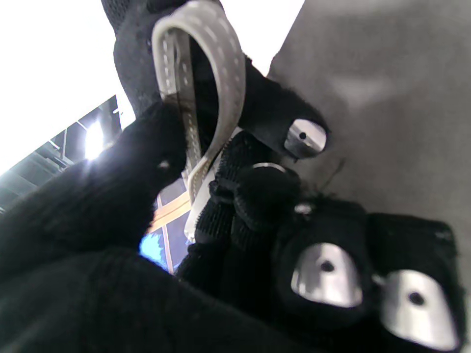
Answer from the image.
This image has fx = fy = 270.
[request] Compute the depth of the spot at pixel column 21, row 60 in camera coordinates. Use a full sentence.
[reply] The spot at pixel column 21, row 60 lies at roughly 85.7 cm from the camera.
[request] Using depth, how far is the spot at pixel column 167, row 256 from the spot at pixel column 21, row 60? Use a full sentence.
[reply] The spot at pixel column 167, row 256 and the spot at pixel column 21, row 60 sit about 78.9 cm from each other.
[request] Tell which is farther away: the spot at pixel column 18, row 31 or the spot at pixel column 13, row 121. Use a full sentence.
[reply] From the camera's viewpoint, the farther of the spot at pixel column 18, row 31 and the spot at pixel column 13, row 121 is the spot at pixel column 13, row 121.
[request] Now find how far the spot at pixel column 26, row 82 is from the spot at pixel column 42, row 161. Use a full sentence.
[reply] A string stretched from the spot at pixel column 42, row 161 to the spot at pixel column 26, row 82 would measure 262.4 cm.
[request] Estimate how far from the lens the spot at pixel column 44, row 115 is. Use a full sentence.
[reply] The z-distance from the camera to the spot at pixel column 44, row 115 is 102.9 cm.
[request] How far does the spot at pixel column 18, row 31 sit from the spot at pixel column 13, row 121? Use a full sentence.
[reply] The vector from the spot at pixel column 13, row 121 to the spot at pixel column 18, row 31 has a length of 34.0 cm.
